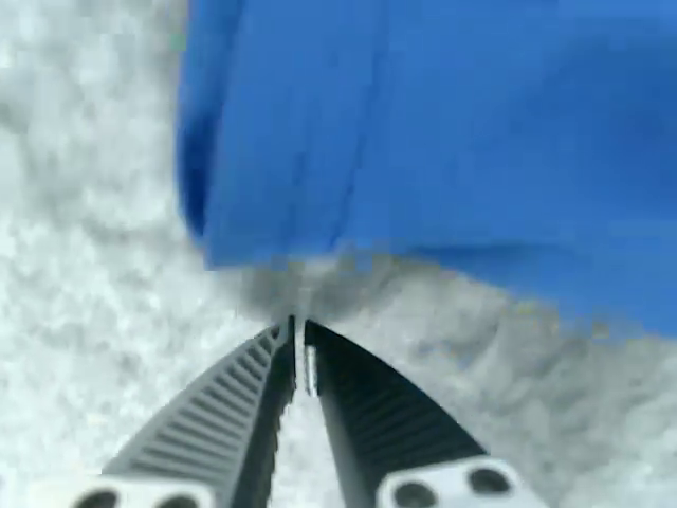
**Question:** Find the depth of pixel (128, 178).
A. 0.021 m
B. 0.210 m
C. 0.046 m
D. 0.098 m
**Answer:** D

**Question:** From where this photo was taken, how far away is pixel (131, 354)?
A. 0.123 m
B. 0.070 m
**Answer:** A

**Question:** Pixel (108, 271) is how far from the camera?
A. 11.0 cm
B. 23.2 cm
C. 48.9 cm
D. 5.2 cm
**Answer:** A

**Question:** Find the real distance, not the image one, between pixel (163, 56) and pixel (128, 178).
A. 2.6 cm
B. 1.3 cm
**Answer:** A

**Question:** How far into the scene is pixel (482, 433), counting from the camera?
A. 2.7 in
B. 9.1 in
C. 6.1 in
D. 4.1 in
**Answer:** C

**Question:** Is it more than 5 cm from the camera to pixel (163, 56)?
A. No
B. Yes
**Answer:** B

